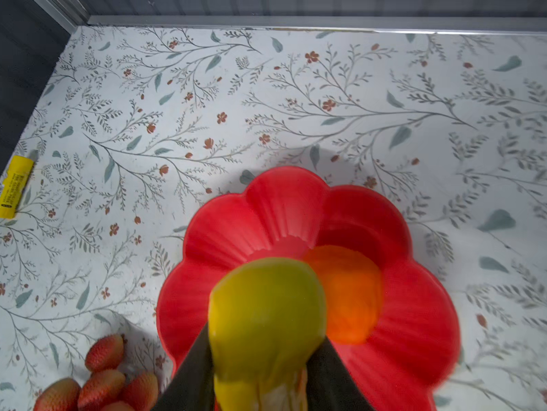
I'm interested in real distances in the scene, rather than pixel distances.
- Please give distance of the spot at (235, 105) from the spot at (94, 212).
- About 25.4 centimeters, straight-line.
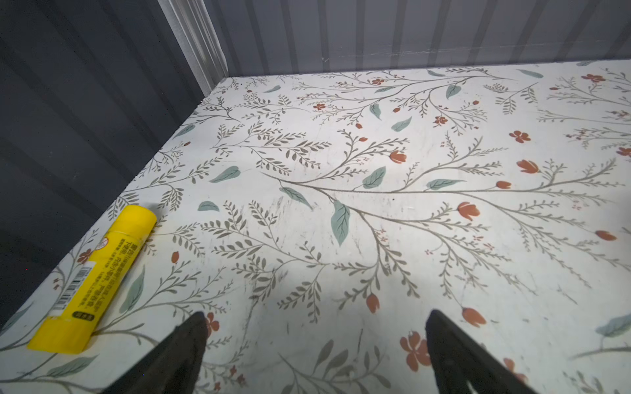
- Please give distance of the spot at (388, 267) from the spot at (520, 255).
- About 8.6 centimeters, straight-line.
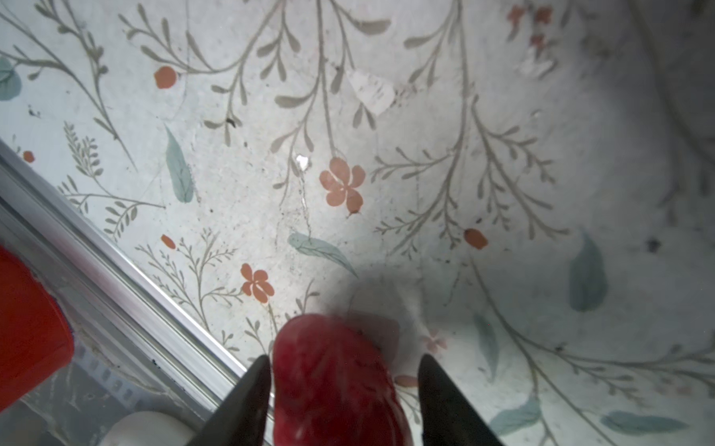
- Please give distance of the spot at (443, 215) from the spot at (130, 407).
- About 25.5 centimeters, straight-line.
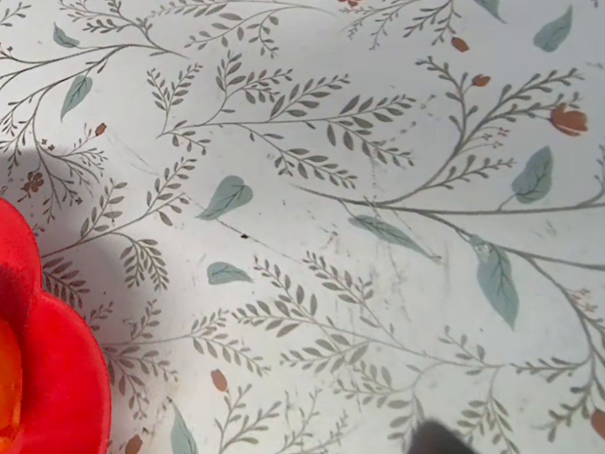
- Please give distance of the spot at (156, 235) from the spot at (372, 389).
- About 12.3 centimeters, straight-line.
